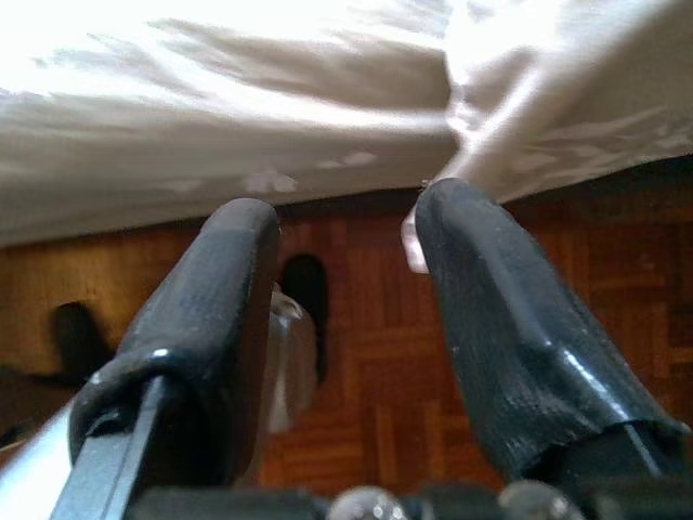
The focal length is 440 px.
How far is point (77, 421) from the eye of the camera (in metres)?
0.06

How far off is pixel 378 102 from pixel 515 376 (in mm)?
217

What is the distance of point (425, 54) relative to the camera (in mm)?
232

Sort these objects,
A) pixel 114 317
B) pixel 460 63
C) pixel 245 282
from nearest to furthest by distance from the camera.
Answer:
pixel 245 282
pixel 460 63
pixel 114 317

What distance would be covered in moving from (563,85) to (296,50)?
0.14 metres

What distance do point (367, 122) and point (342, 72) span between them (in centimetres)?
3.2

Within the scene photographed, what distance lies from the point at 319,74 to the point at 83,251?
594 mm

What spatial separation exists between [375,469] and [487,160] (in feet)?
2.14

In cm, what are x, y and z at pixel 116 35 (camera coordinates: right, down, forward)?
(-12.6, -11.8, 22.9)

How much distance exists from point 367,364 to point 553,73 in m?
0.60

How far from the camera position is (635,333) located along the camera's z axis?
0.73 meters

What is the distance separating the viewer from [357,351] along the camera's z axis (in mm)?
707

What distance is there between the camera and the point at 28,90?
0.776 feet

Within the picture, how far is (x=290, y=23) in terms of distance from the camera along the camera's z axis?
0.23m

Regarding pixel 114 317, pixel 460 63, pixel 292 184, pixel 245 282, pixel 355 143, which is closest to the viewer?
pixel 245 282

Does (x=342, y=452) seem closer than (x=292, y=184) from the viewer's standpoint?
No

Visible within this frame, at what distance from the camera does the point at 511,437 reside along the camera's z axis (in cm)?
6.2

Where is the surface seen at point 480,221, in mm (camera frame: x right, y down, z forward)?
(21, -6, 73)

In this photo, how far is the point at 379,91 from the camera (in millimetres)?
246

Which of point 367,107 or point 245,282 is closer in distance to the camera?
point 245,282

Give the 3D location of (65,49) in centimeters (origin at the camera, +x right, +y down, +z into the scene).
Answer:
(-15.4, -11.1, 23.0)

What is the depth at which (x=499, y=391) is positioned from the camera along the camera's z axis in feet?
0.21
